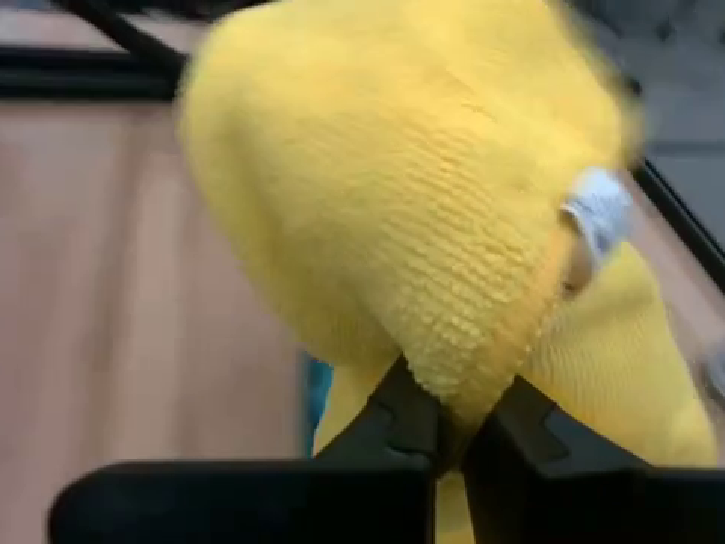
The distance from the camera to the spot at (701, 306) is 43 centimetres.
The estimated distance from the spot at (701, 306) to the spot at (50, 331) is 54 centimetres.
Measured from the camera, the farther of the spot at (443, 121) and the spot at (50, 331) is the spot at (50, 331).
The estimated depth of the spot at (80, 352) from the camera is 35 centimetres.
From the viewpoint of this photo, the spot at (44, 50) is 54 centimetres away.
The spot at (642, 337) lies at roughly 11 centimetres from the camera.
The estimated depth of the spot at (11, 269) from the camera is 39 centimetres.
